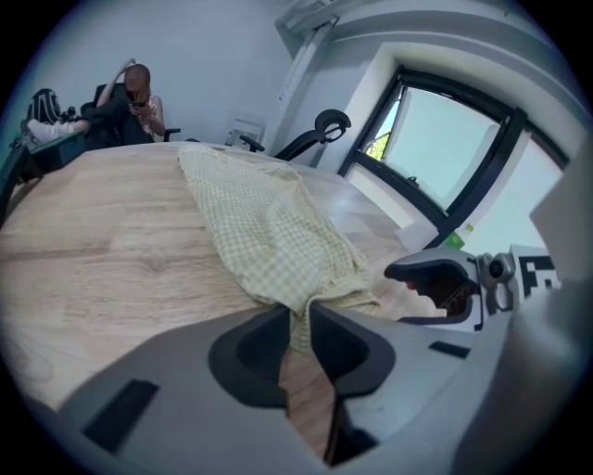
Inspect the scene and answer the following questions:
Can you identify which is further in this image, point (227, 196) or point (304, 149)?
point (304, 149)

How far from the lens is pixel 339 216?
1.055 ft

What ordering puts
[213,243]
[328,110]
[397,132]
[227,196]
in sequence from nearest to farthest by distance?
[213,243] < [227,196] < [328,110] < [397,132]

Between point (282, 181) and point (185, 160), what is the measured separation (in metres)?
0.196

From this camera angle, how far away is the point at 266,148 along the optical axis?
1.374m

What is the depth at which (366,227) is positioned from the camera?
0.344m

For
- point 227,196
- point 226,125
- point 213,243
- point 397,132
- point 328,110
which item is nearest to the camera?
point 213,243

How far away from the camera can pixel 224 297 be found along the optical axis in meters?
0.108

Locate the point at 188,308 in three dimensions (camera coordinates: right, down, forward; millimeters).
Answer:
(-87, 58, 88)

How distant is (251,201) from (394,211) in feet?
3.381

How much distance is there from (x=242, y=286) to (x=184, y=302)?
51mm

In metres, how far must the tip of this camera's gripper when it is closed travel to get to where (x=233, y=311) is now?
0.062

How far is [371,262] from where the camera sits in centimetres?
24.0

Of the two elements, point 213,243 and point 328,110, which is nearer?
point 213,243

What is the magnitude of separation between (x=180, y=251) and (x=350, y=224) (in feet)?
1.050

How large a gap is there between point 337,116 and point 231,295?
2.521ft

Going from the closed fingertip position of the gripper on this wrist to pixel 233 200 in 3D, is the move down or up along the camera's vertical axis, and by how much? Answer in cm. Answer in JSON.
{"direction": "up", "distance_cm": 9.8}

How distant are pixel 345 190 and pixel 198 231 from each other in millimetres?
523

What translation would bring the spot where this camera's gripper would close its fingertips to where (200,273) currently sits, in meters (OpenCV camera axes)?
(-0.097, -0.019, 0.003)

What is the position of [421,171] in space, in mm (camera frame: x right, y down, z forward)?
(1017, -531, 857)

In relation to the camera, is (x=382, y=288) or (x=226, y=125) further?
(x=226, y=125)

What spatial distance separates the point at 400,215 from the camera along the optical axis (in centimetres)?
83.8

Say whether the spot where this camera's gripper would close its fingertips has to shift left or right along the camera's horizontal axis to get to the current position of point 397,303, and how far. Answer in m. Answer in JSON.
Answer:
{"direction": "right", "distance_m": 0.157}

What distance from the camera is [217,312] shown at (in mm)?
97

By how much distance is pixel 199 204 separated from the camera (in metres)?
0.154

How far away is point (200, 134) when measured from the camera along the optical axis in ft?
3.827

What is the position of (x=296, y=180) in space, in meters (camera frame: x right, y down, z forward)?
(0.000, -0.137, 0.332)
